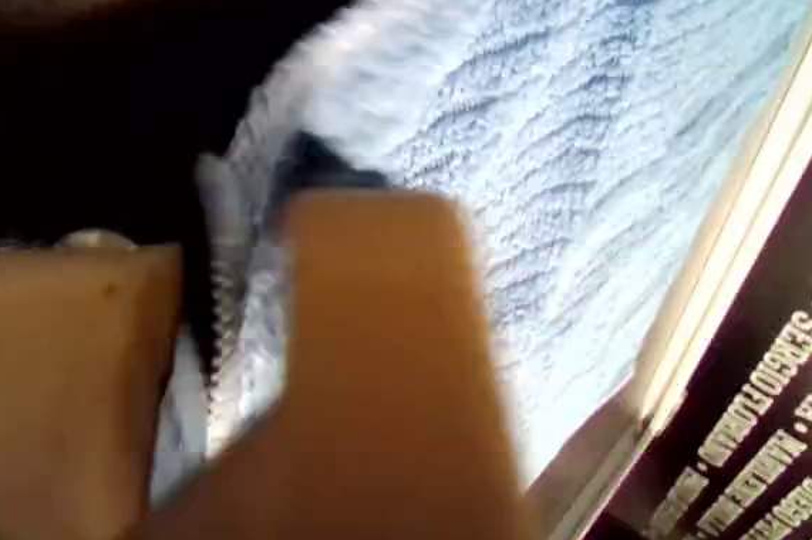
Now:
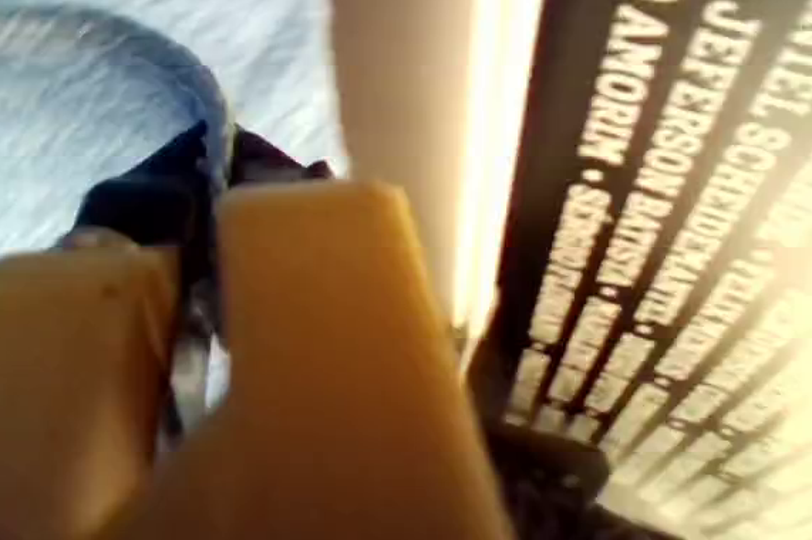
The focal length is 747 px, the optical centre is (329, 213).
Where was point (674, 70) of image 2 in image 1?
out of view
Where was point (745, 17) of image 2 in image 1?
out of view
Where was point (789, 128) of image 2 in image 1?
out of view
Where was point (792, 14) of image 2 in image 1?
out of view
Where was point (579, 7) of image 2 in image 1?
out of view
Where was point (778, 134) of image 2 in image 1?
out of view
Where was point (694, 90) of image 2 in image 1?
out of view
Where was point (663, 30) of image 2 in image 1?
out of view
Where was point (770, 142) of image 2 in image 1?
out of view
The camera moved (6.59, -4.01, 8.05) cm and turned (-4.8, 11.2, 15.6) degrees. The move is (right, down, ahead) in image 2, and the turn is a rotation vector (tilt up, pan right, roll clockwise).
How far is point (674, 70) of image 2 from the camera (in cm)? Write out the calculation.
Match in image 1: out of view, so can't triangulate
Estimated depth: about 44.6 cm
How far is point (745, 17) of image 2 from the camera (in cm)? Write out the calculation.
Match in image 1: out of view, so can't triangulate
Estimated depth: about 39.6 cm
